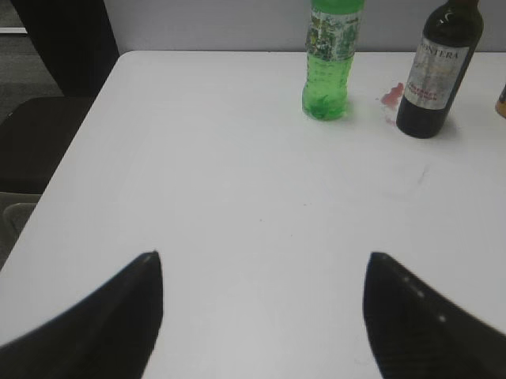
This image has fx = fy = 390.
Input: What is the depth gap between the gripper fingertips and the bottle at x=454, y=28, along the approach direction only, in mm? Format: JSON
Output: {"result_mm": 326}
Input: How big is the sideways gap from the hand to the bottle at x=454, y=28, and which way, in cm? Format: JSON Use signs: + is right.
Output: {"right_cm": 19.8}
